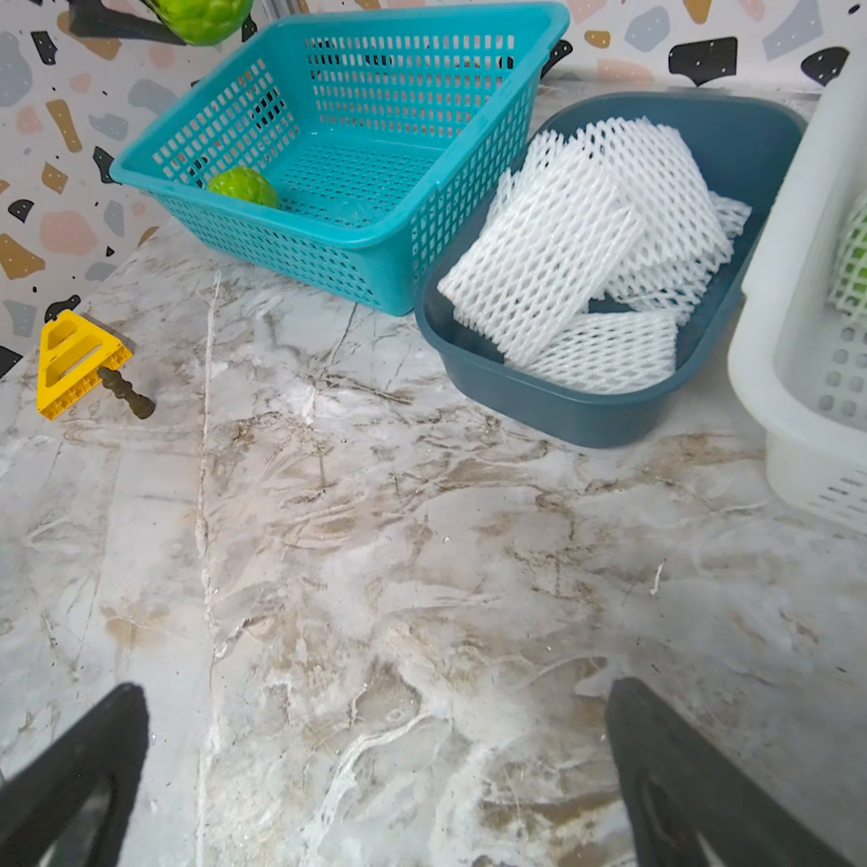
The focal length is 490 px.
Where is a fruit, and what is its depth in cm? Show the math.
Position in the image: (245, 181)
Endpoints: (216, 176), (275, 192)
Span in pixels = √((275 - 216)² + (192 - 176)²) = 61 px
True span ≈ 5.5 cm
Distance = focal length × true span / span in pixels = 490 × 5.5 / 61 = 44.2 cm
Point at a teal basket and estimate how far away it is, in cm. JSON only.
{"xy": [376, 111], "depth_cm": 52.1}
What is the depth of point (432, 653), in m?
0.26
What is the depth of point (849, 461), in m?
0.16
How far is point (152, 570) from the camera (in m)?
0.34
